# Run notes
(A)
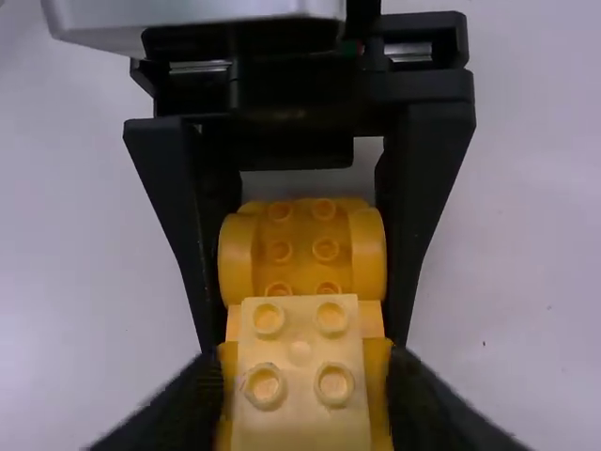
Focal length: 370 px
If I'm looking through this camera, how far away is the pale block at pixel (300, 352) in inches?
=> 3.5 inches
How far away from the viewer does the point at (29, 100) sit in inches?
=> 8.9 inches
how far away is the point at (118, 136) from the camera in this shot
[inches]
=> 8.0 inches
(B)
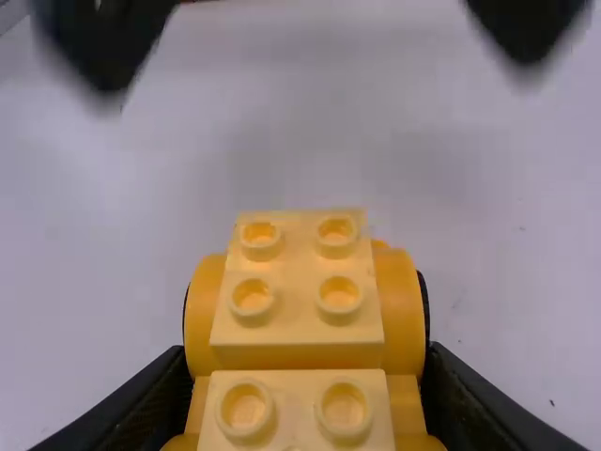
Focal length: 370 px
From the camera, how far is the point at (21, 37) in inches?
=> 12.5 inches
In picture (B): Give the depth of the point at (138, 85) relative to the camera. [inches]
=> 9.5 inches
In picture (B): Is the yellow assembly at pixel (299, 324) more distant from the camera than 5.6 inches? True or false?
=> false
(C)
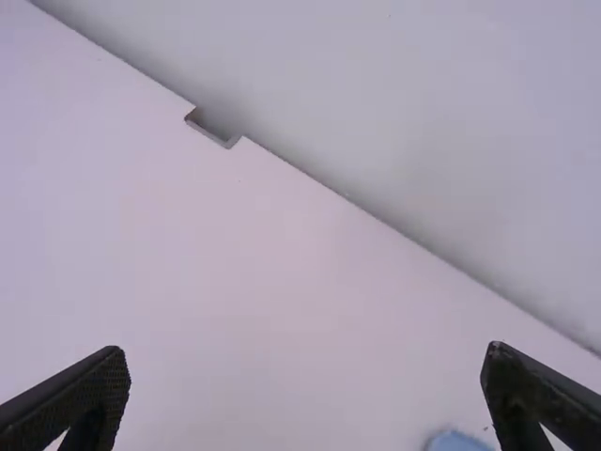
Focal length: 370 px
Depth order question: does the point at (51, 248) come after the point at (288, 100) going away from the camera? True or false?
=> false
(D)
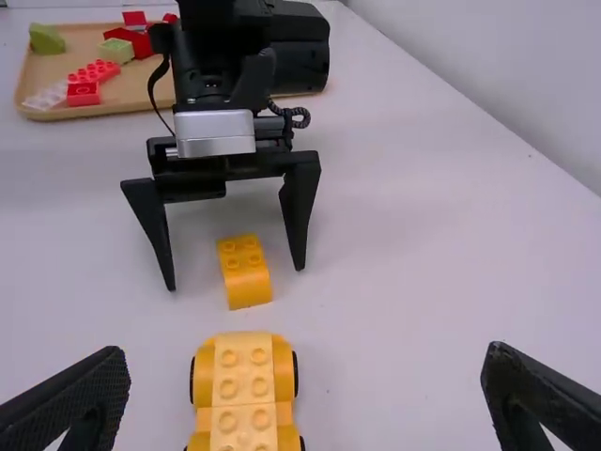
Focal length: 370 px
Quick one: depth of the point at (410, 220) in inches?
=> 13.6 inches
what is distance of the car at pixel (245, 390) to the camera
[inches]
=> 7.5 inches
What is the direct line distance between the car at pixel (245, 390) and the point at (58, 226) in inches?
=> 8.8 inches
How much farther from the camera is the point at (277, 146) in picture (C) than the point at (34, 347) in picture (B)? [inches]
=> 13.4 inches
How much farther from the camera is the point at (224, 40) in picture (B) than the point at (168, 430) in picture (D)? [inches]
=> 2.7 inches
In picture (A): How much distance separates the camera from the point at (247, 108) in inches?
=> 3.9 inches
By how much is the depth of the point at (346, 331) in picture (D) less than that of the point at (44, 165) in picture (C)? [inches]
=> 3.3 inches
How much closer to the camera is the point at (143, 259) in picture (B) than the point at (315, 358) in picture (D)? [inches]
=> 4.0 inches
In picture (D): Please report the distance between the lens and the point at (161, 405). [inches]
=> 8.5 inches
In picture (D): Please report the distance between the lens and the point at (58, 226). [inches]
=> 11.9 inches
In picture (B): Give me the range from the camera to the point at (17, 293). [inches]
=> 5.4 inches
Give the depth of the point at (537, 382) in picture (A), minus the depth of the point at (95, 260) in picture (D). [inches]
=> -6.2 inches
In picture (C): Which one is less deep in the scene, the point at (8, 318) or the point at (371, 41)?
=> the point at (8, 318)
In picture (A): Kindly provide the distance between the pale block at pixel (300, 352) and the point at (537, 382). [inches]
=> 3.7 inches
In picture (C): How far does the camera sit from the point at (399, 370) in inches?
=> 14.3 inches
